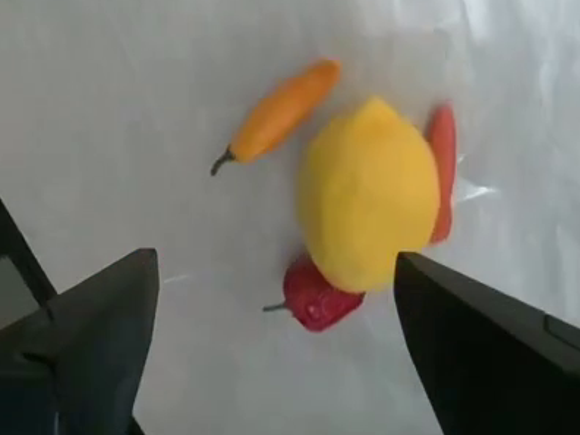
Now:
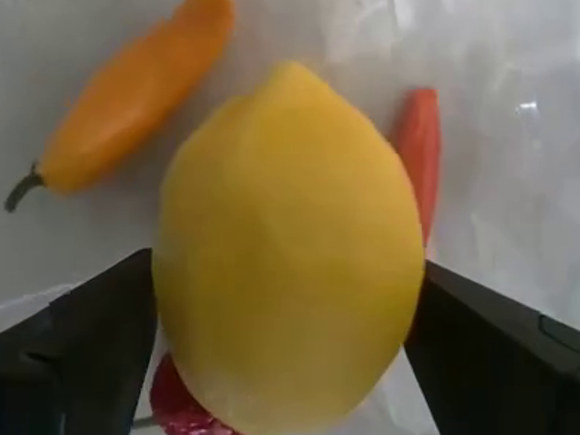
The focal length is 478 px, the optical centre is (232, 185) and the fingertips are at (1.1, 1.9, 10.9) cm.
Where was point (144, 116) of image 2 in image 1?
[290, 124]
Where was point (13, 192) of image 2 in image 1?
[215, 164]
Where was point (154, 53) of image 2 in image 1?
[296, 92]
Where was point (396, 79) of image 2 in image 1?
[430, 99]
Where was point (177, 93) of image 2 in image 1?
[307, 112]
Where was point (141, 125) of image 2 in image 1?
[288, 128]
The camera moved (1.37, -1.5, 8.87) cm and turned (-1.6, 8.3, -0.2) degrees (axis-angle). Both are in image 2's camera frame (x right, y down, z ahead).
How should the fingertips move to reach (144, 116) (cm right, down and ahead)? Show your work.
In image 1: (290, 124)
Lens distortion: small
Corrected for the turn = (290, 124) rotated by (1.6, -8.3, 0.2) degrees = (221, 111)
Disparity in x = 221 - 144 = 77 px
Pixels from centre = 221 - 232 = -11 px
Depth = (focal length × move right - pixels from centre × move ahead) / disparity = (478 × 1.37 - (-11) × 8.87) / 77 = (654.86 - (-97.57)) / 77 = 752.43 / 77 = 9.8 cm
Right of the camera = (x - centre x) × depth / focal length = (144 - 232) × 9.8 / 478 = -1.8 cm
Down from the camera = (y - centre y) × depth / focal length = (116 - 185) × 9.8 / 478 = -1.4 cm
From the fingertips = (right, down, depth) - fingertips = (-1.8, -1.4, 9.8) - (1.1, 1.9, 10.9) = (-2.9, -3.3, -1.1) cm
Would the fingertips close on that exact spot? no
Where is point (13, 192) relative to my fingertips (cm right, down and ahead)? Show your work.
In image 1: (215, 164)
Lens distortion: small
Corrected for the turn = (215, 164) rotated by (1.6, -8.3, 0.2) degrees = (145, 150)
Disparity in x = 145 - 13 = 132 px
Pixels from centre = 145 - 232 = -87 px
Depth = (focal length × move right - pixels from centre × move ahead) / disparity = (478 × 1.37 - (-87) × 8.87) / 132 = (654.86 - (-771.69)) / 132 = 1426.55 / 132 = 10.8 cm
Right of the camera = (x - centre x) × depth / focal length = (13 - 232) × 10.8 / 478 = -4.9 cm
Down from the camera = (y - centre y) × depth / focal length = (192 - 185) × 10.8 / 478 = 0.2 cm
From the fingertips = (right, down, depth) - fingertips = (-4.9, 0.2, 10.8) - (1.1, 1.9, 10.9) = (-6.0, -1.7, -0.1) cm
Would the fingertips close on that exact spot? no
